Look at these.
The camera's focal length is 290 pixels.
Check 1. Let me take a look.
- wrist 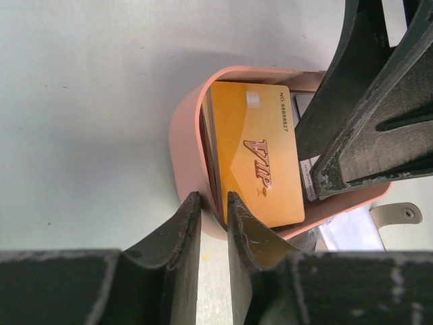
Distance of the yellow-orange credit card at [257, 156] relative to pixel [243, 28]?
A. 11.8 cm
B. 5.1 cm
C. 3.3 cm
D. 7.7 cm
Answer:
A
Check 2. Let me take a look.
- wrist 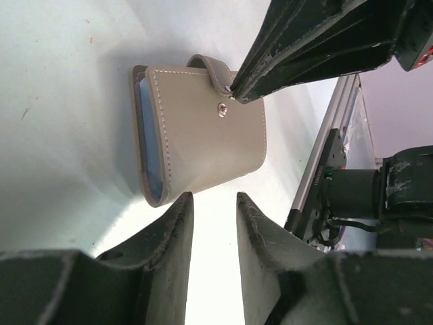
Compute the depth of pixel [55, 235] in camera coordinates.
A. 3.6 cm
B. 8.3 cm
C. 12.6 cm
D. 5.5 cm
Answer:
C
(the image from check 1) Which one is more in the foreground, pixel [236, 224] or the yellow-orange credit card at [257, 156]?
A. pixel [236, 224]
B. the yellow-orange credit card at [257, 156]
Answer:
A
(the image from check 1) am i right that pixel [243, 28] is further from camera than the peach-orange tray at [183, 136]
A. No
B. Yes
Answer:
B
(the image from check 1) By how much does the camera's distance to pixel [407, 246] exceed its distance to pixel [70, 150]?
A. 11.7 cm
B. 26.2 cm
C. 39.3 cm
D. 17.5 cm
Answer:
D
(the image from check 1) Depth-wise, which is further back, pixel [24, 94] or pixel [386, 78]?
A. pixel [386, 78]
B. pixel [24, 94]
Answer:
B
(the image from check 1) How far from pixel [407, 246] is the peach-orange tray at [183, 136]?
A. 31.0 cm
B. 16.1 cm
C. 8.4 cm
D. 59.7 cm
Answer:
A
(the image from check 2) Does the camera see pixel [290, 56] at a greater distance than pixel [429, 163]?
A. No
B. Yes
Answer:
A
